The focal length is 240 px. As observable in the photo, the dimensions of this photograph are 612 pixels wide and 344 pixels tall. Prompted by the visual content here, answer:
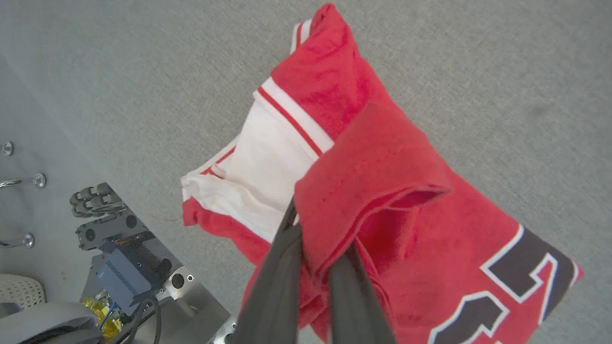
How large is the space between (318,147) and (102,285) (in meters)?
0.550

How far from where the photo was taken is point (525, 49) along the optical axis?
0.151 meters

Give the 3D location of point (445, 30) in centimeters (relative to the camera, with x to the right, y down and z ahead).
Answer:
(9.3, -9.5, 15.8)

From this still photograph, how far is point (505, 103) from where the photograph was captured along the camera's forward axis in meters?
0.151

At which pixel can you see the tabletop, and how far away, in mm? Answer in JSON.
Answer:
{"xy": [480, 71], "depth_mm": 154}

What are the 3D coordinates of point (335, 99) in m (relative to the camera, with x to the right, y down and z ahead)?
(0.018, -0.044, 0.147)

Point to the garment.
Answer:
(381, 168)

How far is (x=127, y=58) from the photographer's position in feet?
0.666

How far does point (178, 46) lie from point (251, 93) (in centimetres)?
7.6

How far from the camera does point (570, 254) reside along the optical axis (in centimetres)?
14.5

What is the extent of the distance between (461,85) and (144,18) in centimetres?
25.4

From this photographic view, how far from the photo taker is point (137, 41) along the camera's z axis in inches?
7.86

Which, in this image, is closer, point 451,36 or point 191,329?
point 451,36

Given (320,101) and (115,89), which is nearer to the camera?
(320,101)

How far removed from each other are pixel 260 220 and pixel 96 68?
213 millimetres

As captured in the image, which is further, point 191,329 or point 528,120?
point 191,329

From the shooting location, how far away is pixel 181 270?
0.463 m

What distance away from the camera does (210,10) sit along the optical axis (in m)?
0.184

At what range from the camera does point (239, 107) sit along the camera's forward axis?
18.2cm
